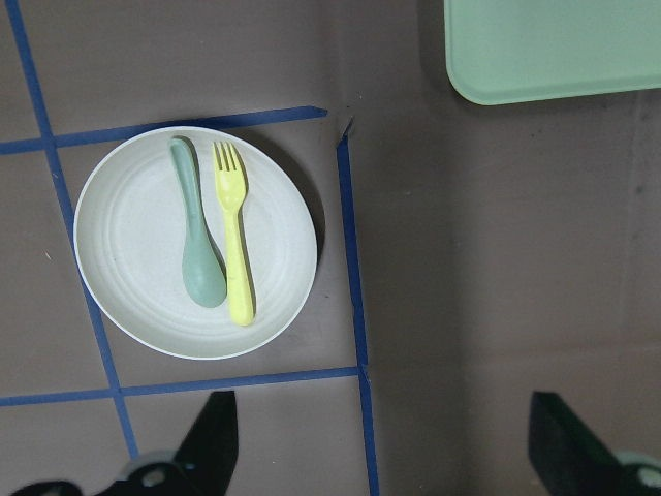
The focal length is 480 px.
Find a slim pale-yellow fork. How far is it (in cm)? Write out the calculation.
Location: (228, 167)
Edge pixels: (226, 142), (245, 324)
Apparent size = √((245 - 226)² + (324 - 142)²) = 183 px
Physical size ≈ 15.9 cm
Depth = focal length × physical size / apparent size = 480 × 15.9 / 183 = 41.7 cm
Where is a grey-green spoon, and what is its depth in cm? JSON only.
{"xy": [205, 283], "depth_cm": 42.2}
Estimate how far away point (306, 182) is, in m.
0.41
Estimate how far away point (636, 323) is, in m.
0.44
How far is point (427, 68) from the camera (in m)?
0.38
